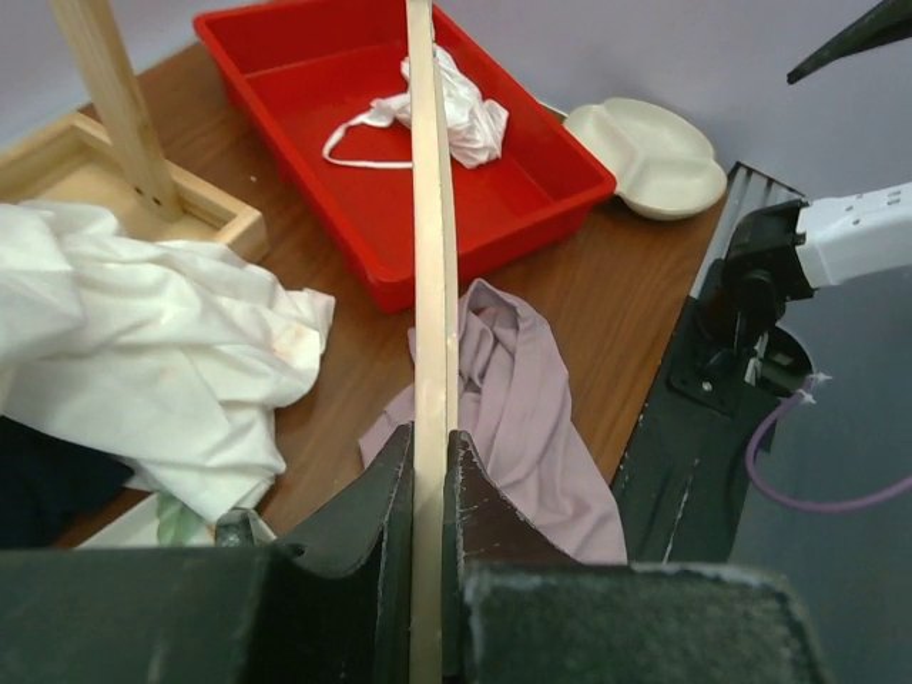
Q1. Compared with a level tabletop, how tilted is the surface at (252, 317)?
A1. 35 deg.

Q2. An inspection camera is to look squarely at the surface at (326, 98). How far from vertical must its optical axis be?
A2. 0 deg.

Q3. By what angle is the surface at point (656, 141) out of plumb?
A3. 89 deg.

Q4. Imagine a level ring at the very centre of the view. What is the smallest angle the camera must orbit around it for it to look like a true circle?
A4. 33 deg.

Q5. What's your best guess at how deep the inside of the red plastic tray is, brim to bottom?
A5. 73 millimetres.

